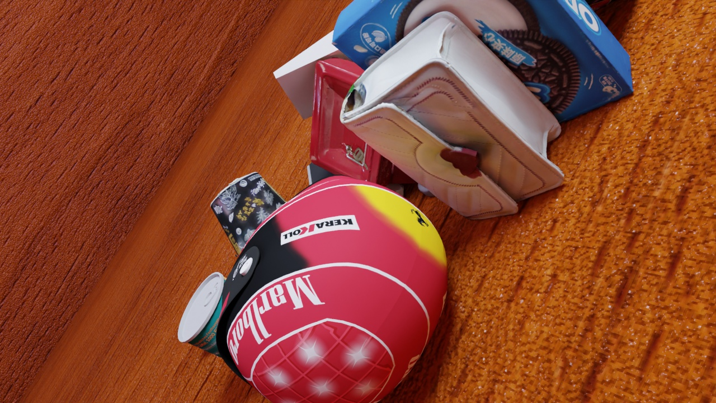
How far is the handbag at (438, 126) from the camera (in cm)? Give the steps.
Opposite edges: (399, 40), (549, 190)
Real size ≈ 21.2 cm
Size in pixels = √((549 - 399)² + (190 - 40)²) = 212 px
Focal length ≈ 510 px
Depth = focal length · real size / size in pixels = 510 · 21.2 / 212 = 51.0 cm
